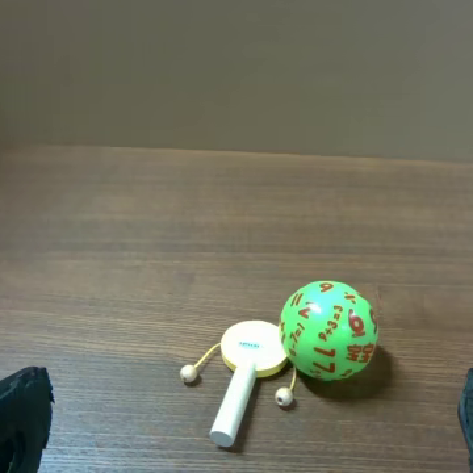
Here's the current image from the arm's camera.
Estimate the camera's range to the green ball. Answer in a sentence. The estimated depth of the green ball from the camera is 0.262 meters.
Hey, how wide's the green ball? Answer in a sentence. To grasp the green ball, the gripper must open about 0.062 meters.
